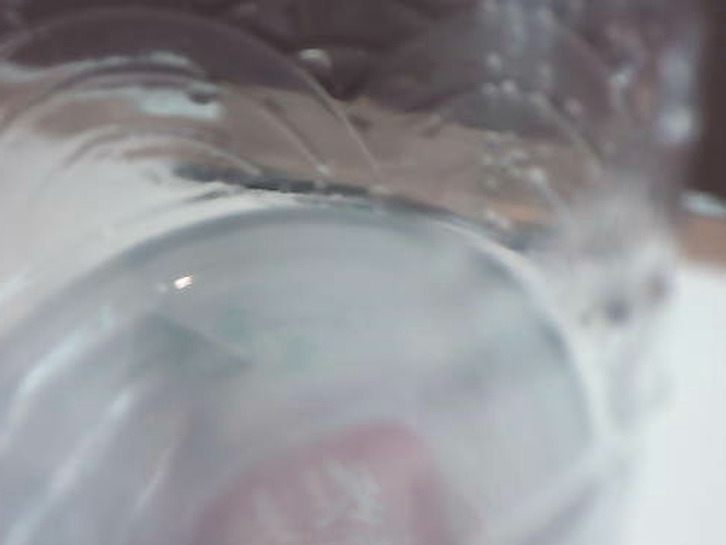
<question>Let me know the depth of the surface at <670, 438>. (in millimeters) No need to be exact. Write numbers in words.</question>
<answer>three hundred twelve millimetres</answer>
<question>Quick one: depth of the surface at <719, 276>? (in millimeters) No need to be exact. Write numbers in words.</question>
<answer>four hundred fifty-nine millimetres</answer>
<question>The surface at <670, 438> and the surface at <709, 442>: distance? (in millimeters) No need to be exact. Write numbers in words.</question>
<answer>eighteen millimetres</answer>
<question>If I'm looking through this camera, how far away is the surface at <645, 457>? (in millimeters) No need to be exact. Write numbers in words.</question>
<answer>three hundred millimetres</answer>
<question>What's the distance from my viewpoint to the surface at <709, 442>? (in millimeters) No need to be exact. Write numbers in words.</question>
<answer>three hundred ten millimetres</answer>
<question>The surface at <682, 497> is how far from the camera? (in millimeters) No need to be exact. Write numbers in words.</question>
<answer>two hundred seventy-nine millimetres</answer>
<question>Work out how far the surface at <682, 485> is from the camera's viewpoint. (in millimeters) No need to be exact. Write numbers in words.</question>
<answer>two hundred eighty-five millimetres</answer>
